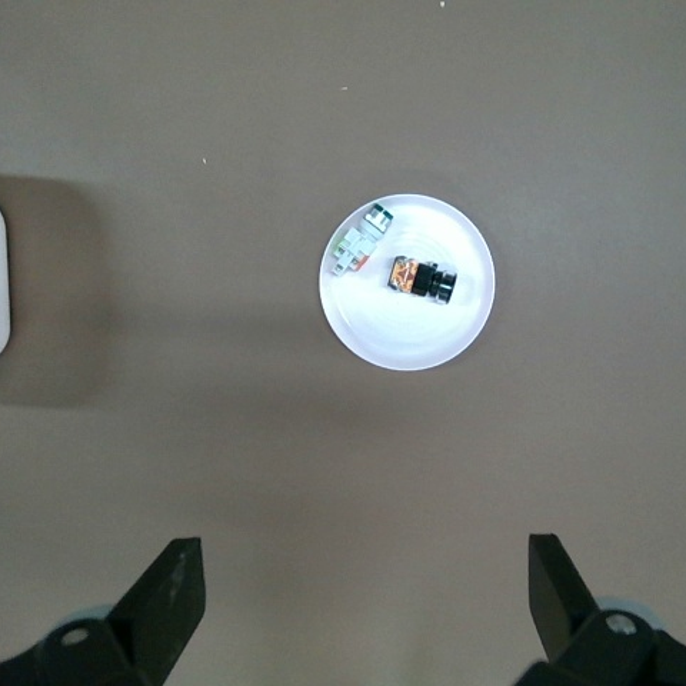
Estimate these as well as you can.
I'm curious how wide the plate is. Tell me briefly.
Approximately 18.4 centimeters.
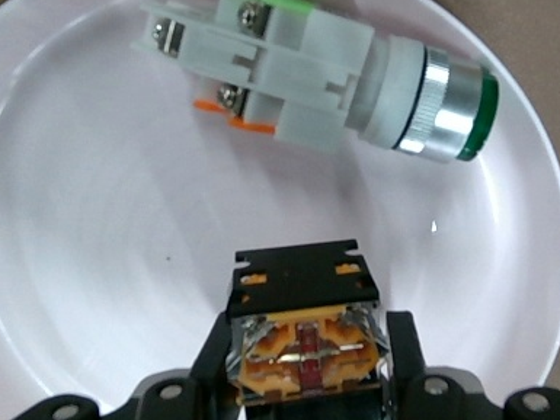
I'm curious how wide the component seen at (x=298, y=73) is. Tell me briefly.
Approximately 2.9 centimeters.
